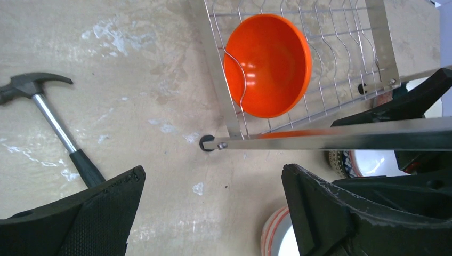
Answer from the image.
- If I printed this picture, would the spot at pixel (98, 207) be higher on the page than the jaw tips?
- No.
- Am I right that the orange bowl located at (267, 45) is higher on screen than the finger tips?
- Yes.
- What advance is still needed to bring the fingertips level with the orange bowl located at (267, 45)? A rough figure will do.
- Approx. 17 cm.
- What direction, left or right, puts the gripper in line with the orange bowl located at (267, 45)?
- Right.
